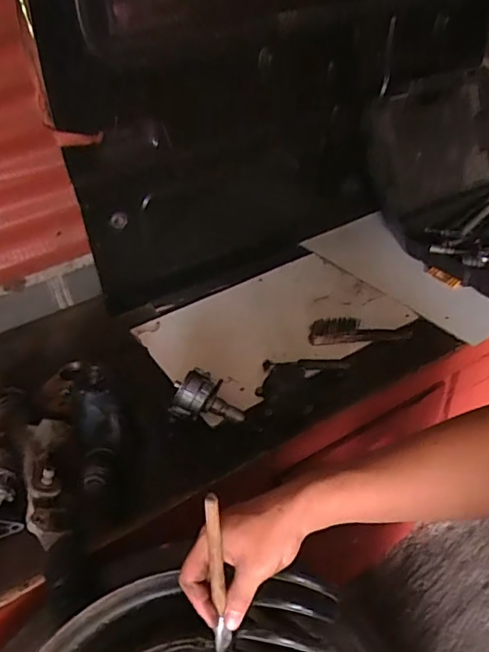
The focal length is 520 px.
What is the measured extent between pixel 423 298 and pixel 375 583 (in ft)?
2.414

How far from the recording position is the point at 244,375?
40.08 inches

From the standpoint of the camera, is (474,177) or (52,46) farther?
(474,177)

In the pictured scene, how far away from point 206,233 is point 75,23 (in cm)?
55.7

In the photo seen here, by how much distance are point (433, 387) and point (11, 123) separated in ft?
3.034

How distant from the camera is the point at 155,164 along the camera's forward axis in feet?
3.528

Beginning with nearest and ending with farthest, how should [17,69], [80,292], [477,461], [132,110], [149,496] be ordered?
[477,461] → [149,496] → [17,69] → [132,110] → [80,292]

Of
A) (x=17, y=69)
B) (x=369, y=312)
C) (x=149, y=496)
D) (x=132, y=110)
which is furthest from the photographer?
(x=369, y=312)

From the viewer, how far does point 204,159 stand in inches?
41.51

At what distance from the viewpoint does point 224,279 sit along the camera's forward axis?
1222 millimetres

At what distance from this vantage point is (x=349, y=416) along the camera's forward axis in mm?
953

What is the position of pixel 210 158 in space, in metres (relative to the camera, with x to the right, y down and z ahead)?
(-0.067, -0.334, 1.053)

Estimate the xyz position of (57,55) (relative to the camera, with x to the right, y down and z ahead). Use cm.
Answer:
(-32.8, -47.5, 93.9)

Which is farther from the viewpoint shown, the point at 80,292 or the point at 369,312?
the point at 80,292

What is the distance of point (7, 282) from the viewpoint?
1.113m

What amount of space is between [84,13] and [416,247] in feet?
2.810

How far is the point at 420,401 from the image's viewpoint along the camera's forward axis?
1040 millimetres

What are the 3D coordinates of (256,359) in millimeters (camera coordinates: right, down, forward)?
(24, 68, 1031)

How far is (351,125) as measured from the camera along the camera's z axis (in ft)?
4.058

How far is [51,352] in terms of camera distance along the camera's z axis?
3.295 ft

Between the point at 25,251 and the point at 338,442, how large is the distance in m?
0.725

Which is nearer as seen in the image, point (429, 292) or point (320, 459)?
point (320, 459)

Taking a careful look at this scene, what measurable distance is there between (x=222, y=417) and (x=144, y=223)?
55.6 cm
